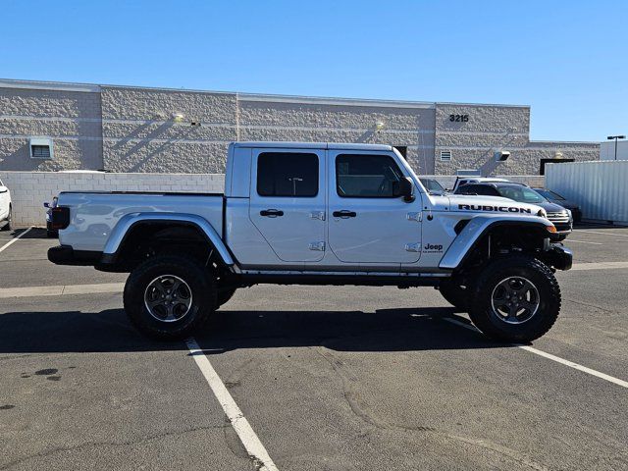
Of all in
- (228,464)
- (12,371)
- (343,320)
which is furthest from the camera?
(343,320)

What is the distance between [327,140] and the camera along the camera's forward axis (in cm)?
3122

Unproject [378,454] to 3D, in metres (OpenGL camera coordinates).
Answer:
(0.40, -1.38, -3.34)

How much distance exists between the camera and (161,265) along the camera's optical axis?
5652 millimetres

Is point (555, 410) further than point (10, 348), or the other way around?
point (10, 348)

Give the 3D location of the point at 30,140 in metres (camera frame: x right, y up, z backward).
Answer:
(-14.26, 4.77, -26.78)

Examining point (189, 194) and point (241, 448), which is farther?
point (189, 194)

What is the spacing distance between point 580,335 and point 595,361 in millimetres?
996

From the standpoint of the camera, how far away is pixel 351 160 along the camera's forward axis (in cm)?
592

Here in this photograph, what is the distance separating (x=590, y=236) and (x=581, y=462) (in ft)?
53.0

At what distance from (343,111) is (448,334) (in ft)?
87.5

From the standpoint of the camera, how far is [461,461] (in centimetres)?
327

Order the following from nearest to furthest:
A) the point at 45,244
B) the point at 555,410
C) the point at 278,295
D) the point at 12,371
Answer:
the point at 555,410, the point at 12,371, the point at 278,295, the point at 45,244

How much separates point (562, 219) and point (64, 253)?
13.1 m

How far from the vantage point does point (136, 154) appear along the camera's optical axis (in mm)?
28375

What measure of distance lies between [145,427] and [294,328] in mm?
2866

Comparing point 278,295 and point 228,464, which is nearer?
point 228,464

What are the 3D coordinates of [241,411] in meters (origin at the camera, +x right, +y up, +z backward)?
(-0.54, -1.31, -3.96)

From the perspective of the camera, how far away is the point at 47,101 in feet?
88.7

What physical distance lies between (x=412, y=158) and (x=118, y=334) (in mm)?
28686

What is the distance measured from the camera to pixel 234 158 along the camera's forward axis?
5.90 metres

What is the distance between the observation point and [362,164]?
592cm

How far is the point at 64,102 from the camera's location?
27312 mm
